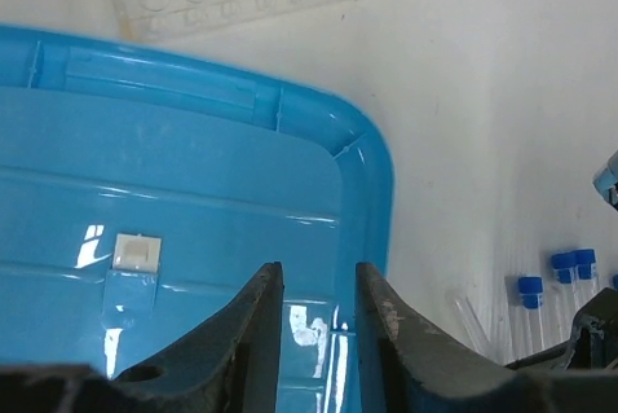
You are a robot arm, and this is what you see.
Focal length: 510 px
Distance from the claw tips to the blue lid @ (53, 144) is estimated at 6.1 inches.
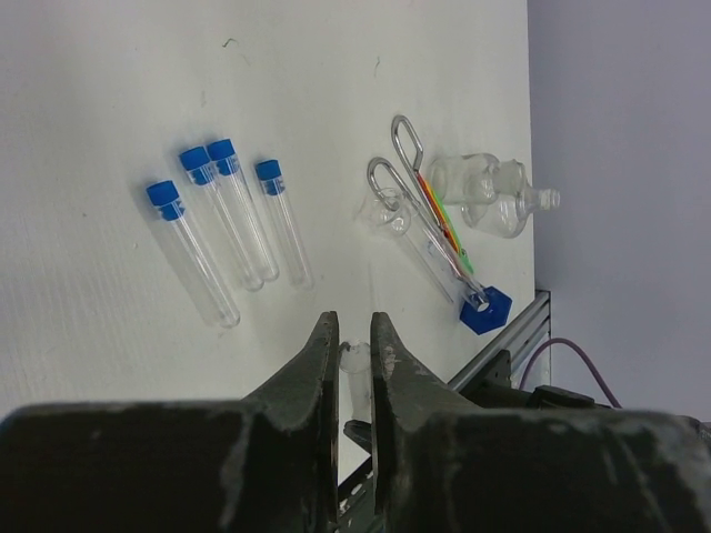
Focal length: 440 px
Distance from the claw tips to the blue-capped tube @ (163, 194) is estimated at 4.5 inches.
